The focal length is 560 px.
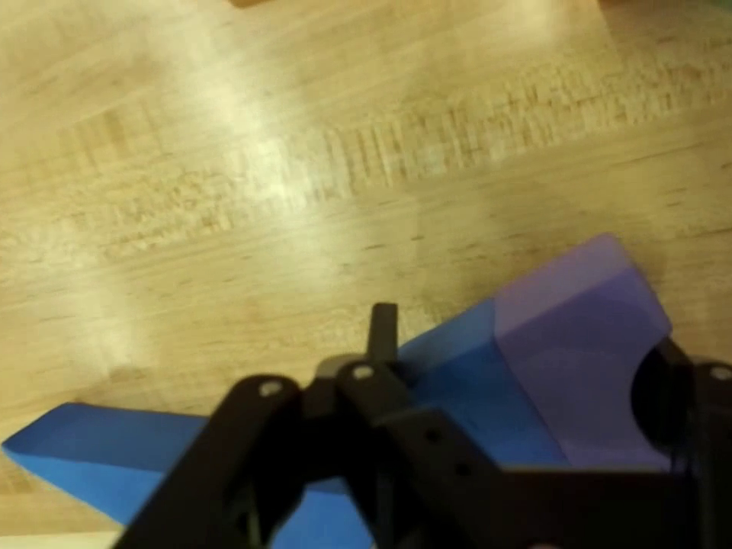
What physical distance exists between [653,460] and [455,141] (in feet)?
0.355

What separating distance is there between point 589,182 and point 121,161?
0.172m

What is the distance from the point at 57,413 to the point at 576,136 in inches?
9.73

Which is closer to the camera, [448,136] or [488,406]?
[488,406]

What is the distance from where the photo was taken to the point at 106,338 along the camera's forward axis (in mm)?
257

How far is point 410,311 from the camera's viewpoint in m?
0.204

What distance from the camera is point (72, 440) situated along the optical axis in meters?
0.237

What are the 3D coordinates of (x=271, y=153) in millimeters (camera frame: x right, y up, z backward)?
(-33, 43, -201)

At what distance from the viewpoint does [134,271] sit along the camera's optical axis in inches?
9.41

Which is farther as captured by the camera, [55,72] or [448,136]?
[55,72]

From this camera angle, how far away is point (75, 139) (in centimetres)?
22.6

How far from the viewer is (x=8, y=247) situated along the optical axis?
257 millimetres

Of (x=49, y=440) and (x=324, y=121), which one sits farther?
(x=49, y=440)

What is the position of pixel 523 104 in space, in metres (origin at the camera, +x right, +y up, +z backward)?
(0.048, 0.052, -0.168)

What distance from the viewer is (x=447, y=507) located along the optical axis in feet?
0.253

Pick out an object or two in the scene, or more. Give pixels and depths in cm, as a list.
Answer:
- blue block [485,397]: 13.8 cm
- purple block [581,354]: 13.0 cm

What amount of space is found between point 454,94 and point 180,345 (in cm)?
15.5

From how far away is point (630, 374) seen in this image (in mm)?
129
